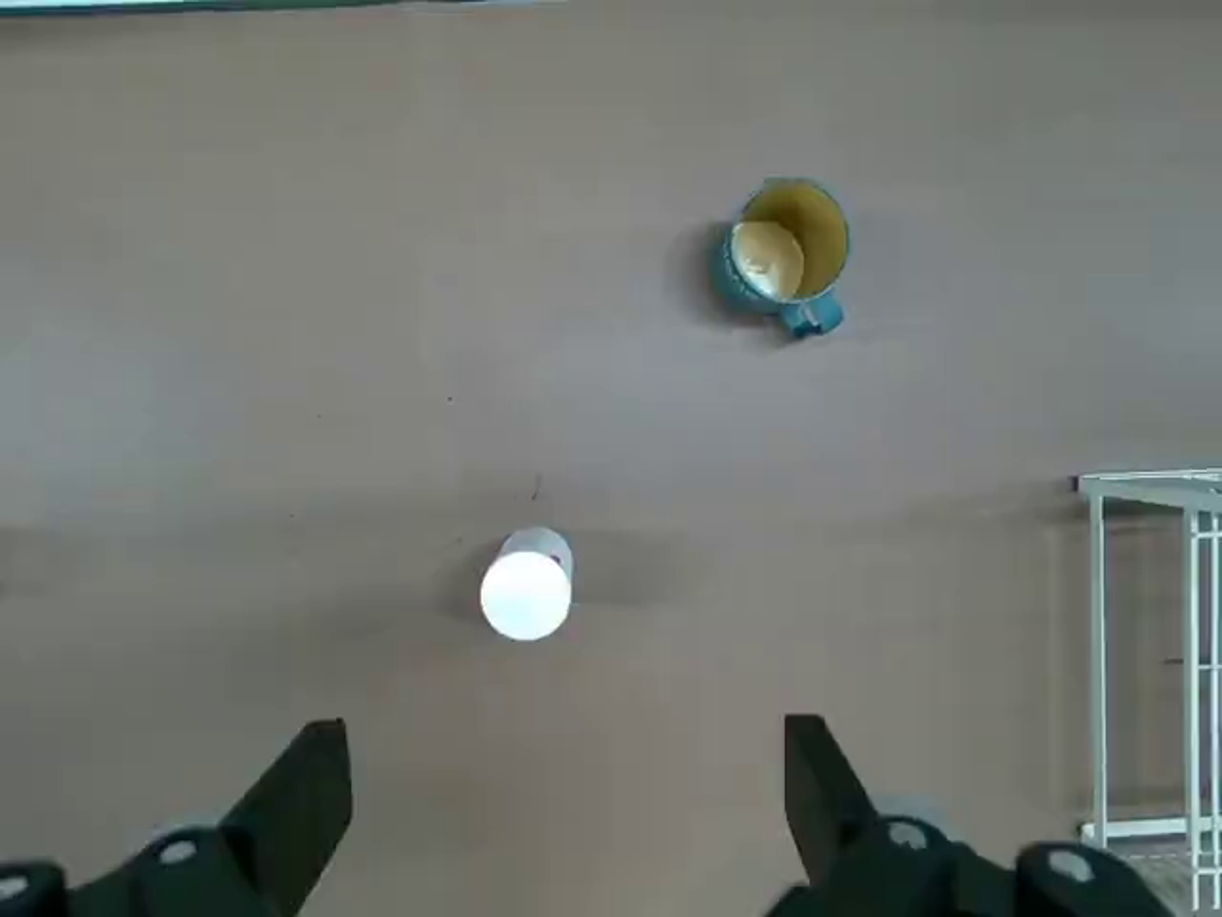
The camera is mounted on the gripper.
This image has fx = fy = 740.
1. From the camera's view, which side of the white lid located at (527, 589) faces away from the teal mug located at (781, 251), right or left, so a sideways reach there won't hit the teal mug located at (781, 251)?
Left
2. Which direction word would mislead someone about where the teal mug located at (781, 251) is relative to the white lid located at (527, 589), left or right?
Left
